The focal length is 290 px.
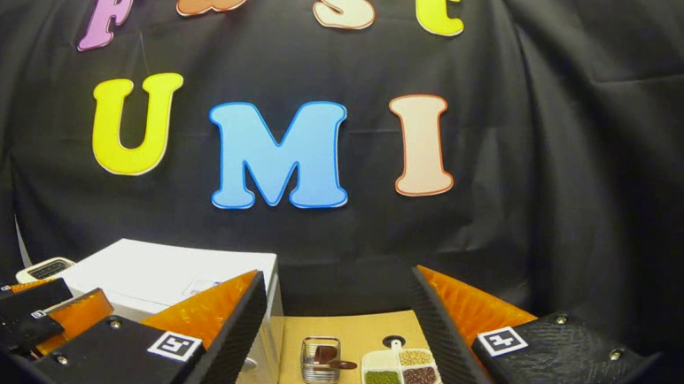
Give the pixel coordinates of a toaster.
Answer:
(45, 269)

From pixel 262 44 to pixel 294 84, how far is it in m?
0.157

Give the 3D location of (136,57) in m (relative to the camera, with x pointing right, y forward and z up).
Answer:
(-0.587, 0.550, 0.408)

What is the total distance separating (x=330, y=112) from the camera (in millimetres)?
686

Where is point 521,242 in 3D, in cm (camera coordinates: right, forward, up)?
(54.8, 73.3, -19.8)

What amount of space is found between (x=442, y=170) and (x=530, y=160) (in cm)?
28.6

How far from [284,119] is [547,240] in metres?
0.823

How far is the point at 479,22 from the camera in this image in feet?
2.293

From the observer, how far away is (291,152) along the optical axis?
68.6 centimetres

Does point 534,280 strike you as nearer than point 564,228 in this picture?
No

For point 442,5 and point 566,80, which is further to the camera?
point 442,5

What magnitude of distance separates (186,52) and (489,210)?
0.995 m

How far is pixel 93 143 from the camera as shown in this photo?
56.1cm

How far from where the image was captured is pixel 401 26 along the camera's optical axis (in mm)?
681

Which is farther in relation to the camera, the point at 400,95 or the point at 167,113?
the point at 400,95

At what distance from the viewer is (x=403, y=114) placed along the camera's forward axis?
0.712 metres

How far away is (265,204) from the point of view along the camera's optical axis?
0.692 m

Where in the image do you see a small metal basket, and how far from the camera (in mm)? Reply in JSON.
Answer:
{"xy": [319, 358], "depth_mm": 445}

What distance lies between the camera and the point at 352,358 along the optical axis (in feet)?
1.717
